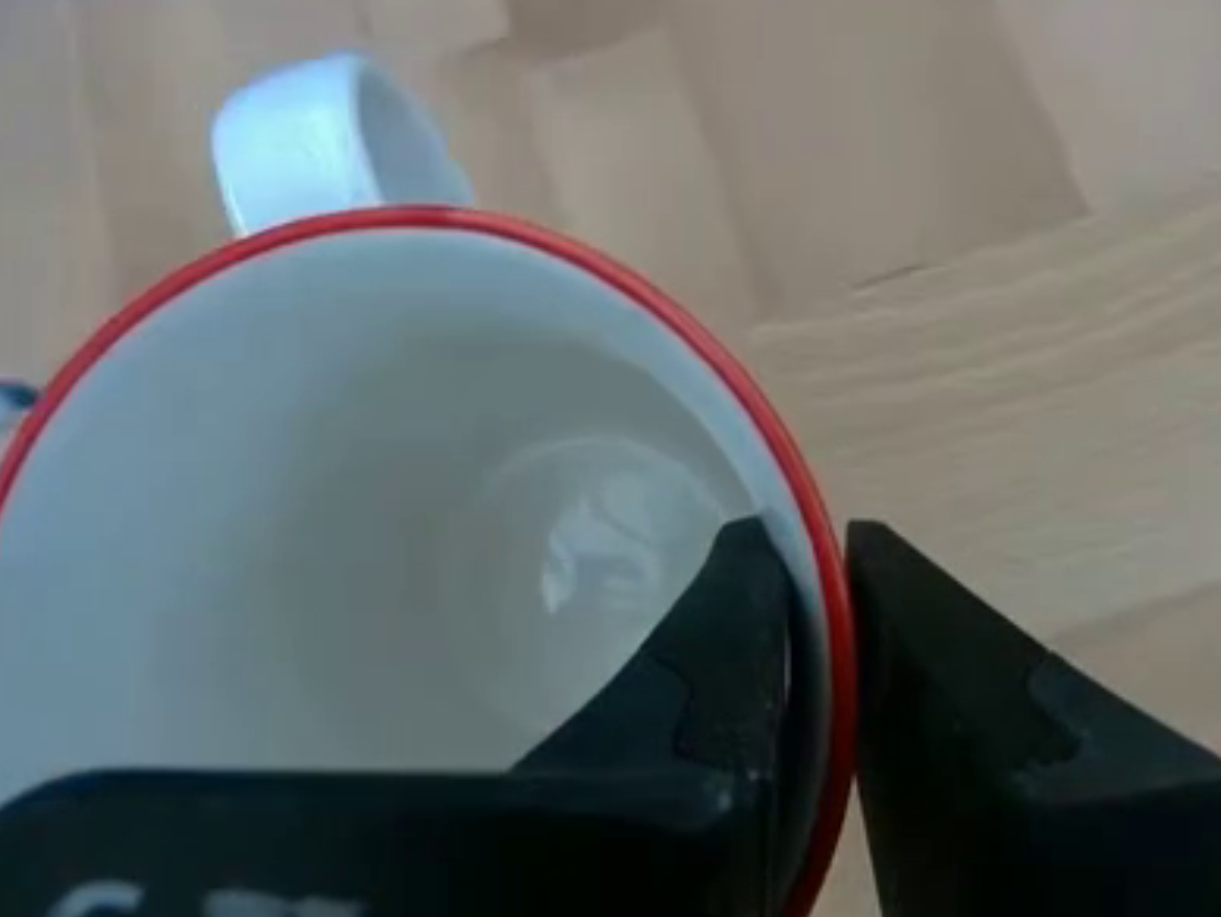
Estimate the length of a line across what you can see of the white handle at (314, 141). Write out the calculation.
Physical size ≈ 2.6 cm
Edges: (216, 154), (431, 126)
Size in the image = sqrt((431 - 216)^2 + (154 - 126)^2) = 217 px
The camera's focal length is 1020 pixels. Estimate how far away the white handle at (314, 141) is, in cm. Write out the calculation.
Depth = focal length * physical size / size in the image = 1020 * 2.6 / 217 = 12.2 cm
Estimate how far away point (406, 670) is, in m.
0.135
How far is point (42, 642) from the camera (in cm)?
9.9
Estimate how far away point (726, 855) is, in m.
0.036
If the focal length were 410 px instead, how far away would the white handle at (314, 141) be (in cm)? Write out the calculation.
Depth = focal length * physical size / size in the image = 410 * 2.6 / 217 = 4.9 cm
